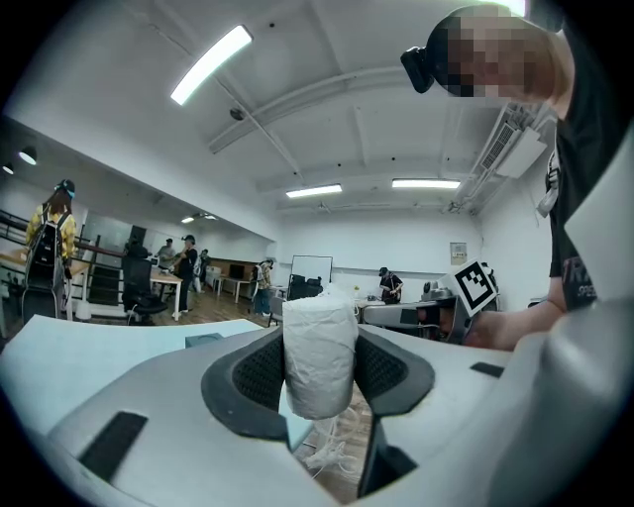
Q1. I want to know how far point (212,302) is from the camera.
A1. 3.63m or so.

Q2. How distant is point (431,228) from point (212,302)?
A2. Best guess: 6.21m.

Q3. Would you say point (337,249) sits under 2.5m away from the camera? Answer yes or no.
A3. No.

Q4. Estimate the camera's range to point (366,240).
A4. I'd estimate 3.77m.

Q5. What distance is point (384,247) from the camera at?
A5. 3.56m or so.

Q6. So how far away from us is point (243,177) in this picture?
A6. Somewhere near 3.32m.

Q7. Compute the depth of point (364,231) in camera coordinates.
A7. I'd say 3.83m.

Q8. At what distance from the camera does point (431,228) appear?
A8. Somewhere near 3.21m.

